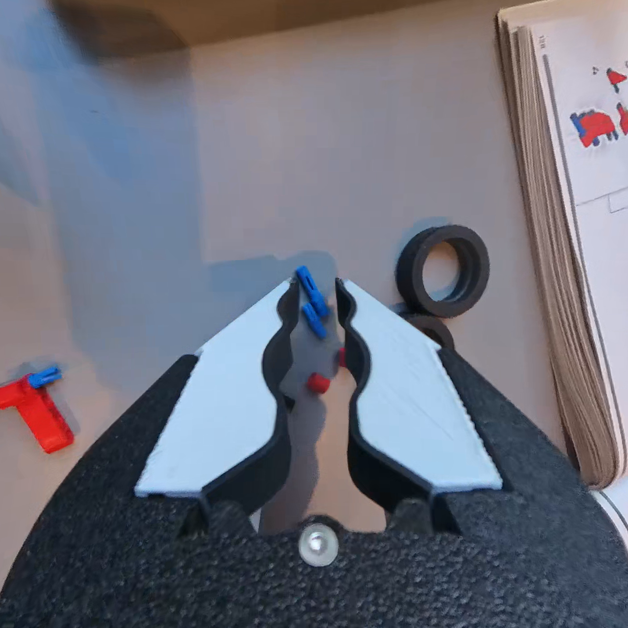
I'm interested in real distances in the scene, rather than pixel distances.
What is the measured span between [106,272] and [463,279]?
0.517 ft

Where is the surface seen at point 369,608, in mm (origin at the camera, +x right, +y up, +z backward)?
(7, -38, -45)

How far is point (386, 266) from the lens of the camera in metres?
0.166

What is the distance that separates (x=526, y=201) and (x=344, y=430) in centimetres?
14.9

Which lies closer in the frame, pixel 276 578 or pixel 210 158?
pixel 276 578

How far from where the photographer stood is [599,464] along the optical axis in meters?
0.196

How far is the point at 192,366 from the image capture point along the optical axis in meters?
0.091

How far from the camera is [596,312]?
0.567 feet

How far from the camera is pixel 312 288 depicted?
0.504ft

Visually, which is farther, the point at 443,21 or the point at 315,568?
the point at 443,21

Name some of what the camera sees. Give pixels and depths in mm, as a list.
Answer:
- blue pin [45,377]: 131 mm

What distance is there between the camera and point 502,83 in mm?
167

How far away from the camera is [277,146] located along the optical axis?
146mm

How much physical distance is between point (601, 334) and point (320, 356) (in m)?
0.142

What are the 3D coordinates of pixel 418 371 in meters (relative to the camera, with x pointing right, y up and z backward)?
(0.027, -0.014, -0.089)

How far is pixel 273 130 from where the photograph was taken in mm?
145

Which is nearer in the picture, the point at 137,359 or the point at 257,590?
the point at 257,590

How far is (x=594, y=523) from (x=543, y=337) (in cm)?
16.6
